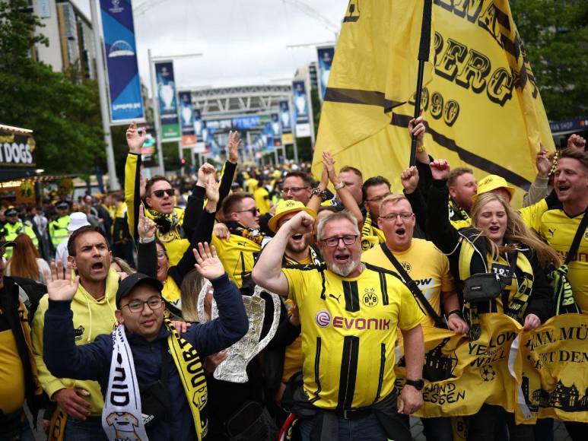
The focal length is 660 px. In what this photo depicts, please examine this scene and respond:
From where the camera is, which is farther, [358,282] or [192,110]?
[192,110]

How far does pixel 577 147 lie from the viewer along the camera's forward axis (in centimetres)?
544

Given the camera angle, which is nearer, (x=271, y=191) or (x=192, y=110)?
(x=271, y=191)

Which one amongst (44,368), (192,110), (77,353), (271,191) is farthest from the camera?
(192,110)

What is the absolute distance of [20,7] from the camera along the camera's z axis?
69.8 feet

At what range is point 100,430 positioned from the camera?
377cm

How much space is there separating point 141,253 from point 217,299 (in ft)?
4.41

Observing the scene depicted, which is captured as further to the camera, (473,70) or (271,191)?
(271,191)

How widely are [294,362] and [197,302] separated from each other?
0.77 metres

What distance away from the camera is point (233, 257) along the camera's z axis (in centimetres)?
554

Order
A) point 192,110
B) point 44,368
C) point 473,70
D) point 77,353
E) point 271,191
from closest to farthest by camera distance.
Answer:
point 77,353
point 44,368
point 473,70
point 271,191
point 192,110

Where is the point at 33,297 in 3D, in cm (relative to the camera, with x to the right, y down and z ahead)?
(-169, 50, 426)

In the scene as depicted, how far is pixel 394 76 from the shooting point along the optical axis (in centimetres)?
639

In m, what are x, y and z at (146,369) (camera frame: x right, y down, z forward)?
(-0.78, 0.79, 3.47)

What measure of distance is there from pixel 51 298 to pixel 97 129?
28.1m

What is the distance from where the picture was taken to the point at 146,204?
6.78 meters

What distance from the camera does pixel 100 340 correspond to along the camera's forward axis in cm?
356

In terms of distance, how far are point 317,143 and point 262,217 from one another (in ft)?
4.01

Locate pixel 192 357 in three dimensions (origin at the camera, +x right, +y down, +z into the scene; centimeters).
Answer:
(-55, 74, 355)

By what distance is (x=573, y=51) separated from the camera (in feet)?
70.0

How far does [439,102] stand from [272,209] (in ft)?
7.20

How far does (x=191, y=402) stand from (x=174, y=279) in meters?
1.89

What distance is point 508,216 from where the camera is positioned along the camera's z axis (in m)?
4.34
